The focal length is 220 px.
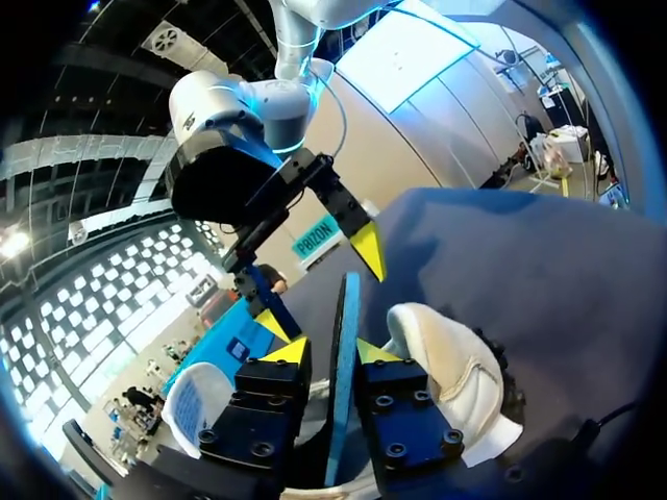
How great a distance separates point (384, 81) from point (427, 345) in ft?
6.272

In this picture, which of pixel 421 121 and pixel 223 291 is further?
pixel 223 291

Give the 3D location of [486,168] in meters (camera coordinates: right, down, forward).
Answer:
(1.619, -0.914, 1.764)

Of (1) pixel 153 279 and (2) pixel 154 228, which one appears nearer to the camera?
(1) pixel 153 279

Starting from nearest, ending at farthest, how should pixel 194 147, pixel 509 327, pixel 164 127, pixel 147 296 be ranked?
pixel 194 147
pixel 509 327
pixel 164 127
pixel 147 296

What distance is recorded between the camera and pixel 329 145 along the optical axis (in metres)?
1.886

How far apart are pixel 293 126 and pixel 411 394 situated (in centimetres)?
33.3

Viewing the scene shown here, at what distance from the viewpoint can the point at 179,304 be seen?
16.595 ft

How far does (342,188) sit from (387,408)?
13.6 cm

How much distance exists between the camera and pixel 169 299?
488.2 centimetres

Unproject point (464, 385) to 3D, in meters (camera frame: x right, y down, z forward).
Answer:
(0.057, 0.056, 0.070)

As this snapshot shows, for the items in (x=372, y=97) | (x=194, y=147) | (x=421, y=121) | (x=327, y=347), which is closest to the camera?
(x=194, y=147)

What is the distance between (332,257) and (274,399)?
812 millimetres

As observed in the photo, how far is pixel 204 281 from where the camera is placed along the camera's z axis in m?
3.317

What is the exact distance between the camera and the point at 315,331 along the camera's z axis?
43.7 centimetres

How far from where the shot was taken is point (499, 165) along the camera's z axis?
171.9 cm

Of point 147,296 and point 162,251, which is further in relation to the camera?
point 162,251

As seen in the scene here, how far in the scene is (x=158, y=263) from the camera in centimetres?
499.6

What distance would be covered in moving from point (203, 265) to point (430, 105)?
6.605 meters

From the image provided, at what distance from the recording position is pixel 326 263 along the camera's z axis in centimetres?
88.3

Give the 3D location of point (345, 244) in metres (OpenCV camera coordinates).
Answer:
(0.057, -0.046, 0.918)

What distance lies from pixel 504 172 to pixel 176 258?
7.605 meters

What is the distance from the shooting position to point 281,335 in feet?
0.545
